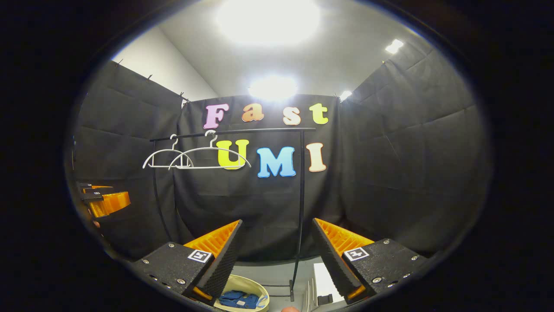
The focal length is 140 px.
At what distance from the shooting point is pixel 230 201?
1.074m

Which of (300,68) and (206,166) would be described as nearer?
(206,166)

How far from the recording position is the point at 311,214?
1096 millimetres

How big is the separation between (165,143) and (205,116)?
0.512 meters

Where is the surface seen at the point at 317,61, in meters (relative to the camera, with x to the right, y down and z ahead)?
(0.716, -1.994, 1.815)

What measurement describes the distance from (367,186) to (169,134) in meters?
1.734

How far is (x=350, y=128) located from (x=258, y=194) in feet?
3.285

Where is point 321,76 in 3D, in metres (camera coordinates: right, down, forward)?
(0.896, -1.911, 2.267)

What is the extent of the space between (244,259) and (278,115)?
1617mm

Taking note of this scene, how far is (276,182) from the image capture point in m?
1.143

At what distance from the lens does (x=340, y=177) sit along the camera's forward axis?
112.7cm

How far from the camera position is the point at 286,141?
1228 mm

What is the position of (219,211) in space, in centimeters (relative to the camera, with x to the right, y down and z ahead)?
(-50.6, 51.1, 104.6)

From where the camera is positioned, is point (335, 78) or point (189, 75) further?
point (335, 78)

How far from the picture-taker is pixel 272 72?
2197mm

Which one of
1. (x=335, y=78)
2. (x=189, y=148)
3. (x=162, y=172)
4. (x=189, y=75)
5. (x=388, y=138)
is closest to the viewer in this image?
(x=388, y=138)

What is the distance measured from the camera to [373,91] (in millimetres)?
680

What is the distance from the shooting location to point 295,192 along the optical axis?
44.48 inches

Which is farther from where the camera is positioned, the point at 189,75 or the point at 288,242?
the point at 189,75

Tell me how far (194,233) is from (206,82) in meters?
3.201

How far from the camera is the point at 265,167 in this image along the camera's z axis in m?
1.178

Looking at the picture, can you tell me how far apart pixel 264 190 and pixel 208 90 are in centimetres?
294.1

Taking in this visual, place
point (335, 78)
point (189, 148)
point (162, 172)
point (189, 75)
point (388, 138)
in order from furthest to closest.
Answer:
1. point (335, 78)
2. point (189, 75)
3. point (189, 148)
4. point (162, 172)
5. point (388, 138)
